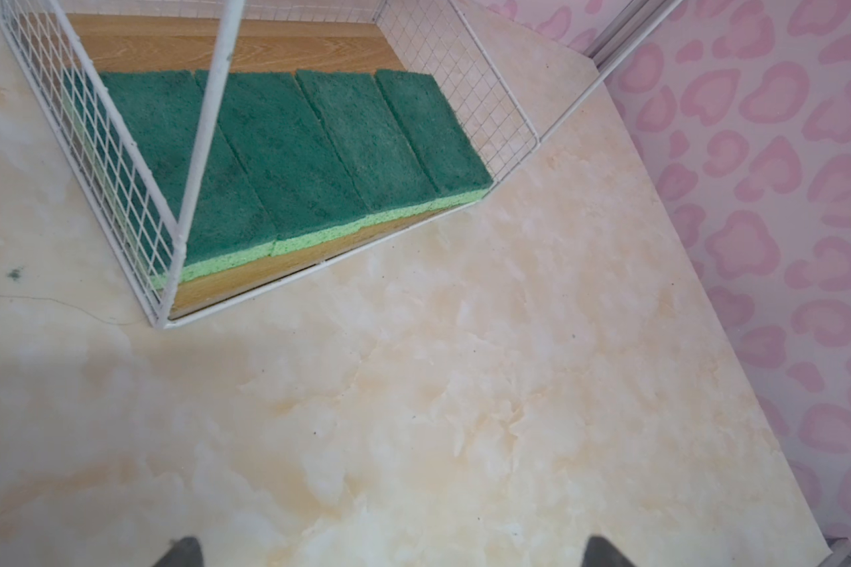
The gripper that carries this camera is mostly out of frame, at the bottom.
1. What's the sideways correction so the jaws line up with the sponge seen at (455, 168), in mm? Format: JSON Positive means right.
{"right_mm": 60}
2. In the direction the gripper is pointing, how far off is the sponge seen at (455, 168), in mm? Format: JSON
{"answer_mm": 314}
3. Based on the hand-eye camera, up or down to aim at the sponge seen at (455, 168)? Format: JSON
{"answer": "up"}
